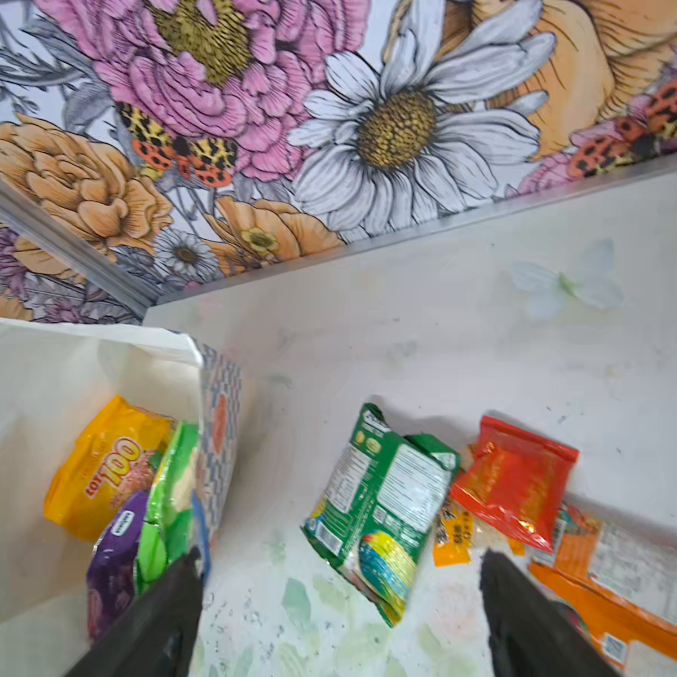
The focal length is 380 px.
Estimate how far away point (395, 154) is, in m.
0.484
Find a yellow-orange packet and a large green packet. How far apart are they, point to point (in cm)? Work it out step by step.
Yellow-orange packet: pixel (107, 469), depth ≈ 41.0 cm
Large green packet: pixel (366, 527), depth ≈ 37.0 cm
Gap across the image ≈ 28.0 cm
Depth gap = 41.0 − 37.0 = 4.0 cm
Straight-line distance = √(gap across the image² + depth gap²) = √(28.0² + 4.0²) = 28.3 cm
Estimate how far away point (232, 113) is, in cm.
46.8
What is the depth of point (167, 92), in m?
0.458
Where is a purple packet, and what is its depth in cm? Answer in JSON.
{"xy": [110, 590], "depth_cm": 31.0}
